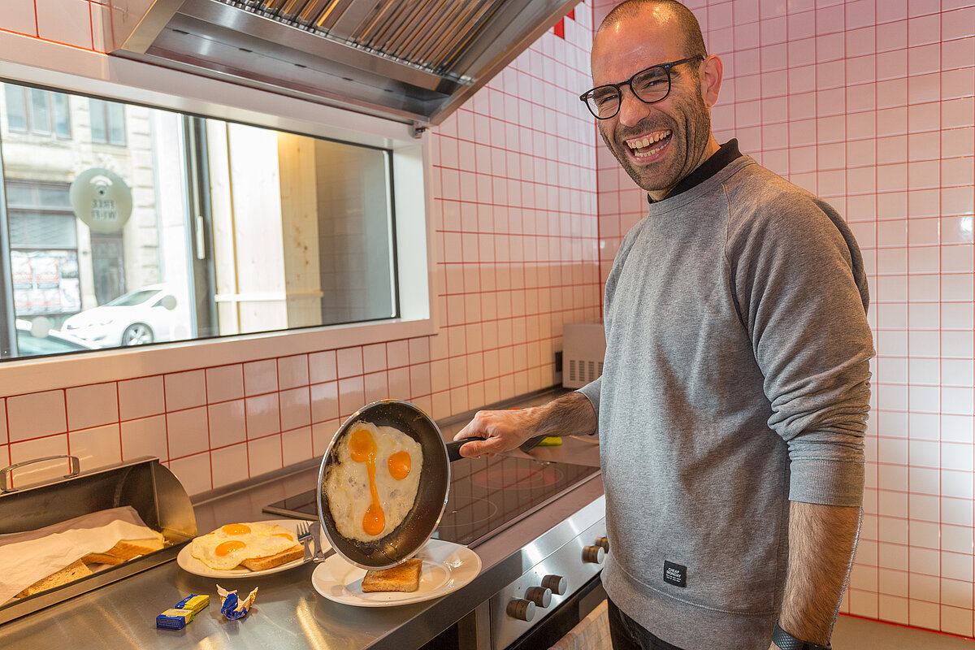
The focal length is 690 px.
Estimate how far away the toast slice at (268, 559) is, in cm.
114.4
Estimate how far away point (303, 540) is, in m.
1.26
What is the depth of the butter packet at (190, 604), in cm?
103.2
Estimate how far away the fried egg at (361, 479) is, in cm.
112.5
